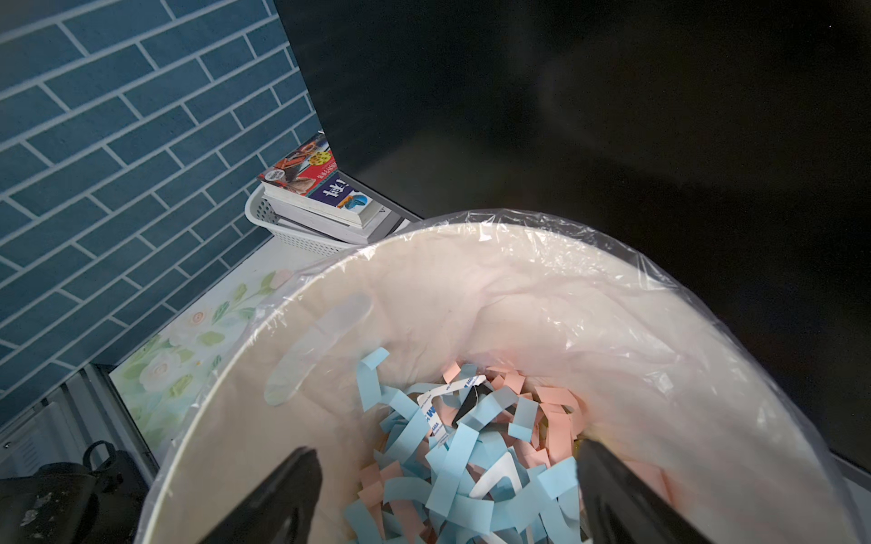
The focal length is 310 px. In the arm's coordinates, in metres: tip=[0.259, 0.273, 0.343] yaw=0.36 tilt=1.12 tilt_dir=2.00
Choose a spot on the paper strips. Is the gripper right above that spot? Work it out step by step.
Paper strips: pixel (452, 448)
Going straight down, the gripper lands at: (472, 504)
Offset right in the picture: about -0.016 m
Offset up in the picture: about 0.040 m
Picture right, in the arm's axes = (cos(yaw), sin(yaw)) = (cos(0.36), sin(0.36)) = (0.936, 0.352)
Picture up, in the arm's axes = (-sin(yaw), cos(yaw)) = (-0.352, 0.936)
Move = offset right * picture right + offset up * picture up = -0.016 * (0.936, 0.352) + 0.040 * (-0.352, 0.936) = (-0.029, 0.032) m
New position = tip + move = (0.259, 0.273) + (-0.029, 0.032) = (0.230, 0.305) m
Distance to move = sqrt((-0.029)^2 + 0.032^2) = 0.043 m
Lined up (within 0.02 m)? 0.043 >= 0.02, so no
